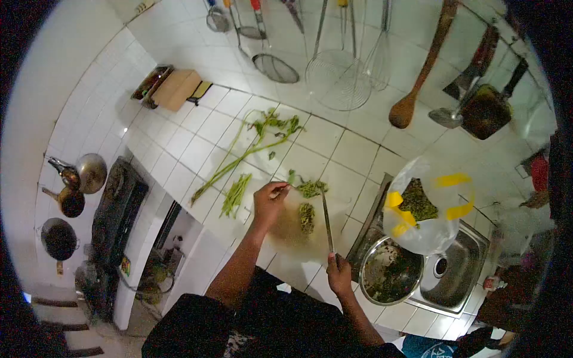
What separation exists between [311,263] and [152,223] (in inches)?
39.78

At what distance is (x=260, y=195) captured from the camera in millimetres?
500

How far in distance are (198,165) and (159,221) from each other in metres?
0.596

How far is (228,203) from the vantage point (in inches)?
26.53

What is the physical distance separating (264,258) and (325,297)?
0.833ft

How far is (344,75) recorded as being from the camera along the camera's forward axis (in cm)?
43.8

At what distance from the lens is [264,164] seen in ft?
2.311

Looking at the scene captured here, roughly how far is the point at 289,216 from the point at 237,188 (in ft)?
0.745

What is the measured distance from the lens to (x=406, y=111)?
0.391 meters

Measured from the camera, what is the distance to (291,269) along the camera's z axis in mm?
570

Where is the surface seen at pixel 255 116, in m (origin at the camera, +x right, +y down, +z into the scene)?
(-0.113, -0.266, 0.776)

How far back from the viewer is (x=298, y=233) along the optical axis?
0.590m

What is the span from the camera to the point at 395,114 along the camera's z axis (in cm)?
43.6

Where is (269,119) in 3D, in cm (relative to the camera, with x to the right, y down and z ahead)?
(-5.0, -24.1, 75.6)

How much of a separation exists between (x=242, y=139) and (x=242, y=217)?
1.051 ft

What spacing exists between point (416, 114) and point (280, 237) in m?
0.561

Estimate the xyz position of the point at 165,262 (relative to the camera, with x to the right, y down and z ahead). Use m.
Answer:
(-0.966, 0.715, 1.186)

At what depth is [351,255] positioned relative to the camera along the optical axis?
0.544m
